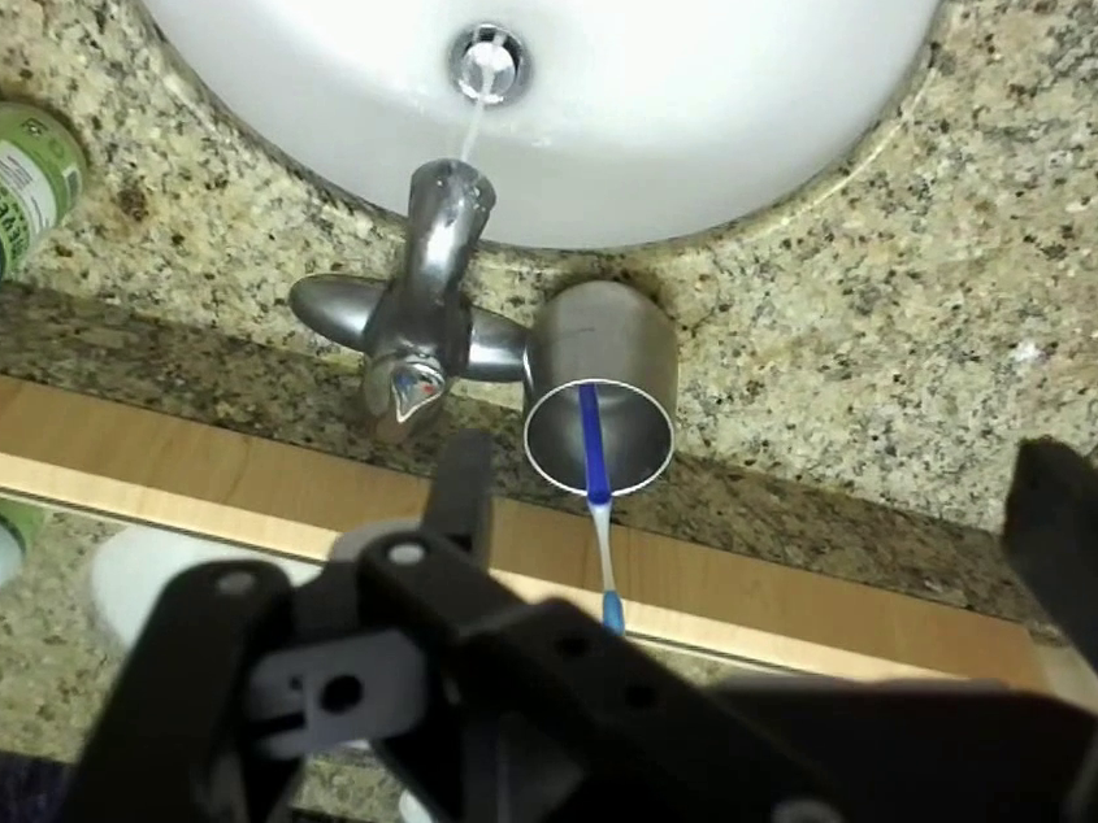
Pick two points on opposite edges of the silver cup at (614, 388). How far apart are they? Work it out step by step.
True span ≈ 8.1 cm
Endpoints: (525, 387), (675, 390)
Span in pixels = √((675 - 525)² + (390 - 387)²) = 150 px
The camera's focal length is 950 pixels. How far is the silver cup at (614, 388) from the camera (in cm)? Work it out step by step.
Distance = focal length · true span / span in pixels = 950 · 8.1 / 150 = 51.3 cm
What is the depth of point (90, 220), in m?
0.557
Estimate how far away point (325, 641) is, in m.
0.108
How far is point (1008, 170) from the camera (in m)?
0.519
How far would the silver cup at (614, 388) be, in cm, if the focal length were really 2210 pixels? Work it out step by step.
Distance = focal length · true span / span in pixels = 2210 · 8.1 / 150 = 119.3 cm
